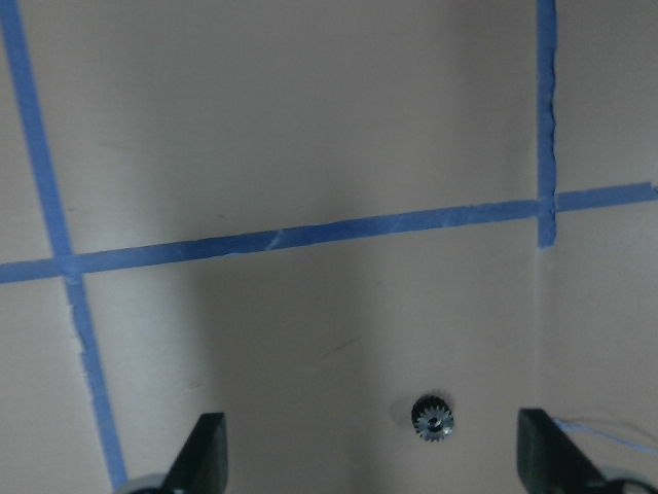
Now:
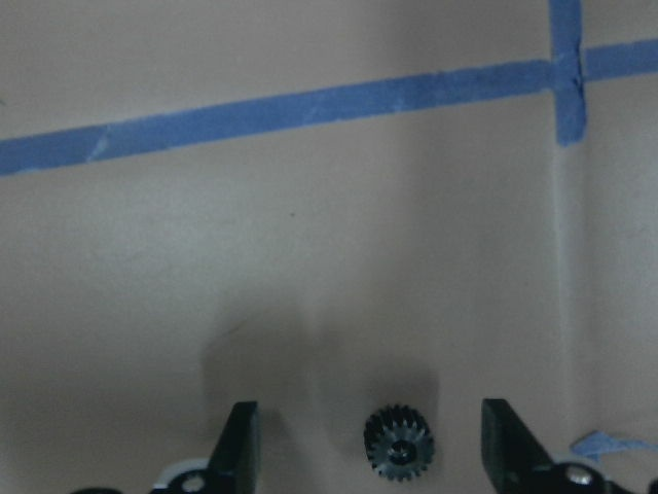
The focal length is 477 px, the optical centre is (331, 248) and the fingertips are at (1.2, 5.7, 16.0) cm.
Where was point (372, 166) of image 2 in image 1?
[428, 257]
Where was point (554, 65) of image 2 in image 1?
[538, 202]
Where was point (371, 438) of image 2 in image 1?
[416, 415]
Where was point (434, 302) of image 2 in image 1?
[458, 336]
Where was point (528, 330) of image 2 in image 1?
[514, 356]
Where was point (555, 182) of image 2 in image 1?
[535, 269]
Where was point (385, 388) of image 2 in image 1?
[425, 386]
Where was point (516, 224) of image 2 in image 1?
[510, 292]
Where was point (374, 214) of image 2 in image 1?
[427, 284]
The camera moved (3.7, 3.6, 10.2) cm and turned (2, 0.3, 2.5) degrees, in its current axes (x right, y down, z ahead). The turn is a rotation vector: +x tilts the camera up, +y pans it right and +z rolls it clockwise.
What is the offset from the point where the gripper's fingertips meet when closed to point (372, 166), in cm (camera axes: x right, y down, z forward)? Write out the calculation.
Match in image 1: (428, 257)
Lens distortion: small
With the camera's turn undone = (428, 257) rotated by (-2, -0.3, -2.5) degrees = (426, 269)
Shift in y = 269 - 166 = 103 px
Pixels from centre = 269 - 248 = 21 px
Depth = (focal length * move down - pixels from centre * move ahead) / shift = (477 * 3.6 - 21 * 10.2) / 103 = (1717.2 - 214.2) / 103 = 1503 / 103 = 14.6 cm
Right of the camera = (x - centre x) * depth / focal length = (372 - 331) * 14.6 / 477 = 1.3 cm
Down from the camera = (y - centre y) * depth / focal length = (166 - 248) * 14.6 / 477 = -2.5 cm
From the fingertips = (right, down, depth) - fingertips = (1.3, -2.5, 14.6) - (1.2, 5.7, 16.0) = (0.1, -8.2, -1.4) cm
Would the fingertips close on that exact spot? no
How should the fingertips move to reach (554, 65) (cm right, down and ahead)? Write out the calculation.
Match in image 1: (538, 202)
Lens distortion: small
With the camera's turn undone = (538, 202) rotated by (-2, -0.3, -2.5) degrees = (533, 210)
Shift in y = 210 - 65 = 145 px
Pixels from centre = 210 - 248 = -38 px
Depth = (focal length * move down - pixels from centre * move ahead) / shift = (477 * 3.6 - (-38) * 10.2) / 145 = (1717.2 - (-387.6)) / 145 = 2104.8 / 145 = 14.5 cm
Right of the camera = (x - centre x) * depth / focal length = (554 - 331) * 14.5 / 477 = 6.8 cm
Down from the camera = (y - centre y) * depth / focal length = (65 - 248) * 14.5 / 477 = -5.6 cm
From the fingertips = (right, down, depth) - fingertips = (6.8, -5.6, 14.5) - (1.2, 5.7, 16.0) = (5.6, -11.3, -1.5) cm
Would the fingertips close on that exact spot? no
